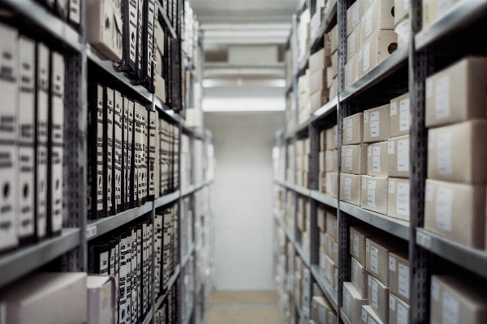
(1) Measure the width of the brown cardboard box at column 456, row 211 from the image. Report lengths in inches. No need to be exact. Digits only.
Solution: 6
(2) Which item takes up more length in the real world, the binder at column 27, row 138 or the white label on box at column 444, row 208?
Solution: binder
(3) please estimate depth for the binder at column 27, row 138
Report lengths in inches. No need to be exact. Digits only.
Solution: 34
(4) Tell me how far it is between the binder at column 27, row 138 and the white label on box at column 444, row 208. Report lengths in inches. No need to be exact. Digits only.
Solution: 28
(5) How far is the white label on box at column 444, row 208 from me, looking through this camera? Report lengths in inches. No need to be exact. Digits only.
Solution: 39
